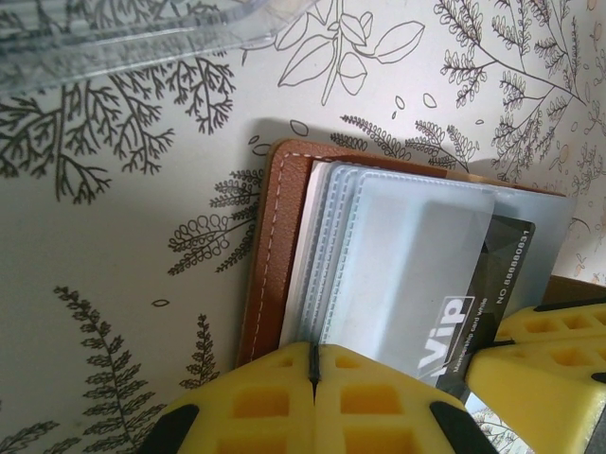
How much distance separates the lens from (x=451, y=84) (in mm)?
114

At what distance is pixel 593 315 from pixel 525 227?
47 millimetres

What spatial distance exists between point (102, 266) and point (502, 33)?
13.9 centimetres

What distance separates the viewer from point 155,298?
7.5 cm

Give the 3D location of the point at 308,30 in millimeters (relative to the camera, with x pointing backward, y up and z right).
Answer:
(-81, 44, 0)

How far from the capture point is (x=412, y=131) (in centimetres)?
10.9

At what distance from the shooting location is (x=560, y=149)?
170 mm

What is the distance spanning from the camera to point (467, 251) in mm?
110

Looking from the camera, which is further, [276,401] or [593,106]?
[593,106]

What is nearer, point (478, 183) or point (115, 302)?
point (115, 302)

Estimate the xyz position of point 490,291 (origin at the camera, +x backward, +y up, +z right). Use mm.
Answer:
(-124, -22, 62)

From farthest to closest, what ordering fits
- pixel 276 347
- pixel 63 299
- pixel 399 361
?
pixel 399 361 → pixel 276 347 → pixel 63 299

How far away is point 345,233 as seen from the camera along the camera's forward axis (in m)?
0.085

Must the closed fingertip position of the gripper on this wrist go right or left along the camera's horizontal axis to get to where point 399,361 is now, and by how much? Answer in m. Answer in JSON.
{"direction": "right", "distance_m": 0.026}

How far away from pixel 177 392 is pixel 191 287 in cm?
2.5

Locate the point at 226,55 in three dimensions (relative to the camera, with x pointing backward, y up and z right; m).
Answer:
(-0.072, 0.034, -0.016)

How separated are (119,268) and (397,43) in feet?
0.285

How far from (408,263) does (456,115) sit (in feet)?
0.180

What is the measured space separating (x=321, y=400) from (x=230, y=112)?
58 mm

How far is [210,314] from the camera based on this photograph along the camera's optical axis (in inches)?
3.29

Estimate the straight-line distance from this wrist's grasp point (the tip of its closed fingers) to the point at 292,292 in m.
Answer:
0.021

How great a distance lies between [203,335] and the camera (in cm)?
8.4

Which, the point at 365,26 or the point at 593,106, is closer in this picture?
the point at 365,26

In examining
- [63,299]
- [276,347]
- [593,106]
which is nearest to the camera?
[63,299]

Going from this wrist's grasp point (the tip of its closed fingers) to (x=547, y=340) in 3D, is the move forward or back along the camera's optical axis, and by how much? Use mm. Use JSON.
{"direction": "forward", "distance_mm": 33}

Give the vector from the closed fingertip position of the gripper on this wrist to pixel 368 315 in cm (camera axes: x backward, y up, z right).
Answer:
(-0.3, 1.1, 1.5)

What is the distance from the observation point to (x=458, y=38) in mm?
111
